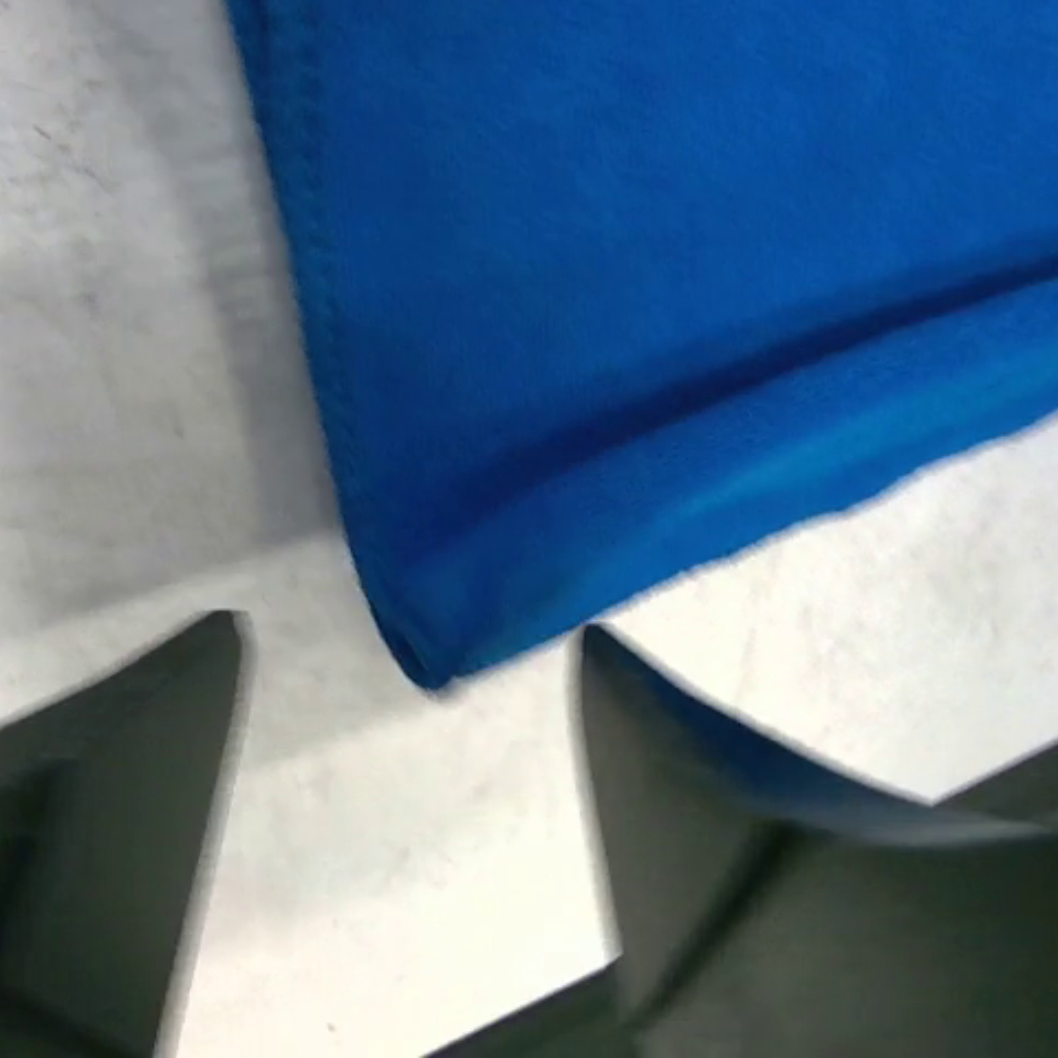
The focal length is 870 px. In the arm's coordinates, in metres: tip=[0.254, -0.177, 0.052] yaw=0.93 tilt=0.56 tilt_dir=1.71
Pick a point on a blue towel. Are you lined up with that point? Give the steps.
Blue towel: at (666, 274)
Spot straight below the gripper: (349, 556)
Offset right in the picture ≈ 0.066 m
Offset up in the picture ≈ 0.050 m
Picture right, in the arm's axes = (cos(yaw), sin(yaw)) = (cos(0.93), sin(0.93)) = (0.598, 0.802)
Picture up, in the arm's axes = (-sin(yaw), cos(yaw)) = (-0.802, 0.598)
Move = offset right × picture right + offset up × picture up = 0.066 × (0.598, 0.802) + 0.050 × (-0.802, 0.598) = (-0.001, 0.083) m
Goal = tip + move = (0.254, -0.177) + (-0.001, 0.083) = (0.253, -0.094) m
Length of the move = √((-0.001)² + 0.083²) = 0.083 m
Lined up (within 0.02 m)? 0.083 ≥ 0.02, so no
